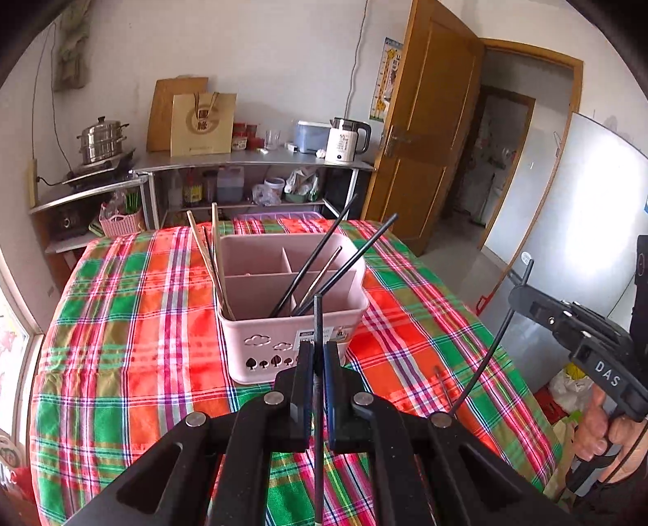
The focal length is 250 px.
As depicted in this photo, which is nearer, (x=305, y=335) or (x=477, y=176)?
(x=305, y=335)

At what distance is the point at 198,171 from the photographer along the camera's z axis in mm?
1214

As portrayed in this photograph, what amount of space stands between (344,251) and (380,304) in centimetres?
16.3

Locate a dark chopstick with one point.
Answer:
[318,320]

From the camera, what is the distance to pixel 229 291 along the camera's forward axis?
0.754ft

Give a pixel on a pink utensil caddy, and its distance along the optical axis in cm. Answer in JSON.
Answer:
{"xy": [282, 337], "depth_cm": 23.1}

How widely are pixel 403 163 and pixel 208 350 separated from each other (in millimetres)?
1431

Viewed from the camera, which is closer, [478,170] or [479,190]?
[478,170]

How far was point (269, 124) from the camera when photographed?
1.331 meters

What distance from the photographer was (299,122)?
122.2 cm

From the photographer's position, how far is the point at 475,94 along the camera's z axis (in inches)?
50.11

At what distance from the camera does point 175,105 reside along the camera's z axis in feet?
2.739

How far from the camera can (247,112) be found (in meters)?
1.238

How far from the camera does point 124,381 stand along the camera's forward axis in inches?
8.09

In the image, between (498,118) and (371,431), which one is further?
(498,118)

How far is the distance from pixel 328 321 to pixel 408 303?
24.4cm

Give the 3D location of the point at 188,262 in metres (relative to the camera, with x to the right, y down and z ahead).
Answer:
(-0.244, -0.005, 0.410)

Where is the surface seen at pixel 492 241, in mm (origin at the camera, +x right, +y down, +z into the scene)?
(1957, -285, 2458)

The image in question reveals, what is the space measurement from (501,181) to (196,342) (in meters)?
4.238
